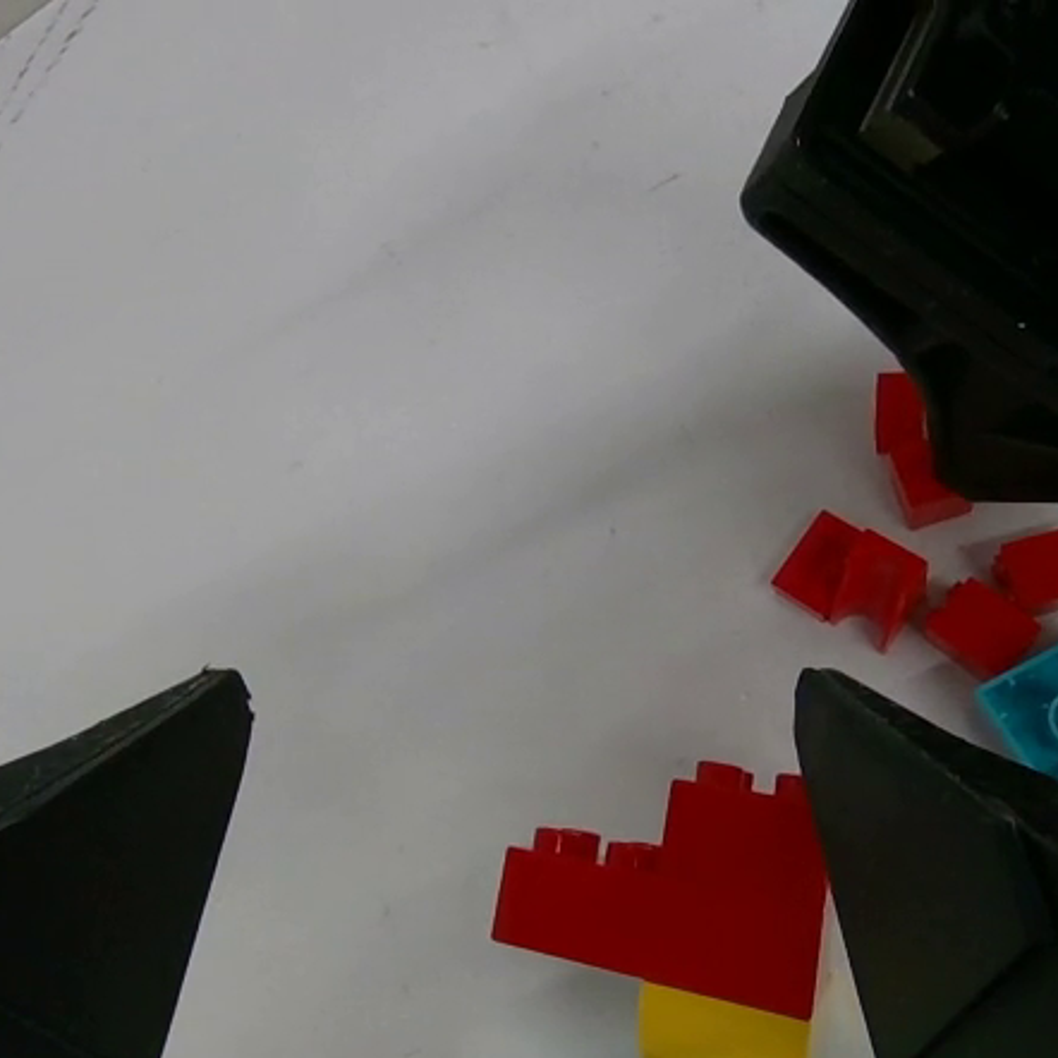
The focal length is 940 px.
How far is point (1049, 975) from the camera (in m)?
0.07
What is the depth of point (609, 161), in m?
0.30
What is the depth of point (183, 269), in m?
0.36
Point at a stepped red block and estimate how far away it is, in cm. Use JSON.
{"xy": [712, 910], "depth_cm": 17.4}
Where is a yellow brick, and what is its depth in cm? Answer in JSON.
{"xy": [748, 1052], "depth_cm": 17.0}
